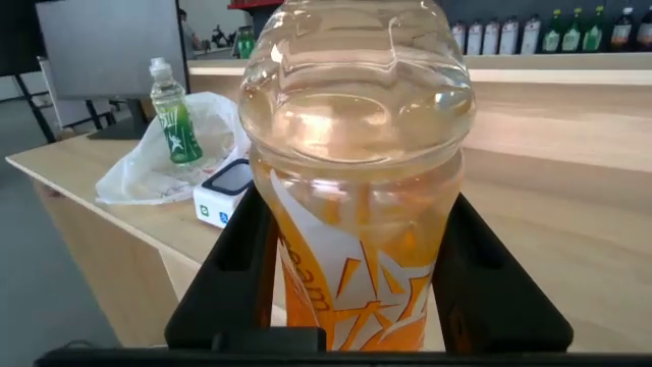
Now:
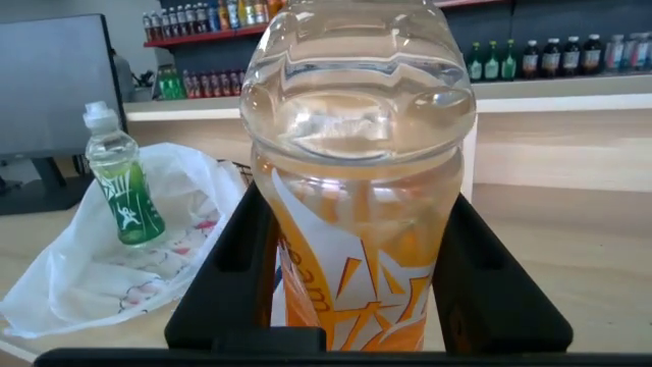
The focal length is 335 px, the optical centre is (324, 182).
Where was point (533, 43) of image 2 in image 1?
[628, 11]
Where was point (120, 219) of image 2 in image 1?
[171, 144]
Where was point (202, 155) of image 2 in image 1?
[231, 103]
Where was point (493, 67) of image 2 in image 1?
[573, 38]
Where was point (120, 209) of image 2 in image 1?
[171, 137]
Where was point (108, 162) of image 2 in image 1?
[163, 101]
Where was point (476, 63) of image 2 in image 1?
[552, 34]
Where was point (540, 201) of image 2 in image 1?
[499, 166]
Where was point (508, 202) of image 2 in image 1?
[471, 164]
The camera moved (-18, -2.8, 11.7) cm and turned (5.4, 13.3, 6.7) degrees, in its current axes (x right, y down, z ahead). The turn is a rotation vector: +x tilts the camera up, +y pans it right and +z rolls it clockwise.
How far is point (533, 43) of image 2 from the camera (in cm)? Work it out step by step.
Match in image 1: (628, 11)
Lens distortion: small
Without the rotation = (628, 11) rotated by (-5.4, -13.3, -6.7) degrees = (485, 47)
Shift in x = 485 - 533 = -48 px
Pixels from centre = 485 - 324 = 161 px
Depth = (focal length · move right - pixels from centre · move ahead) / shift = (335 · (-18) - 161 · 11.7) / (-48) = (-6030 - 1883.7) / (-48) = -7913.7 / (-48) = 164.9 cm
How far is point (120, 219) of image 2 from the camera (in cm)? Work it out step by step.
Match in image 1: (171, 144)
Lens distortion: small
Without the rotation = (171, 144) rotated by (-5.4, -13.3, -6.7) degrees = (63, 198)
Shift in x = 63 - 120 = -57 px
Pixels from centre = 63 - 324 = -261 px
Depth = (focal length · move right - pixels from centre · move ahead) / shift = (335 · (-18) - (-261) · 11.7) / (-57) = (-6030 - (-3053.7)) / (-57) = -2976.3 / (-57) = 52.2 cm
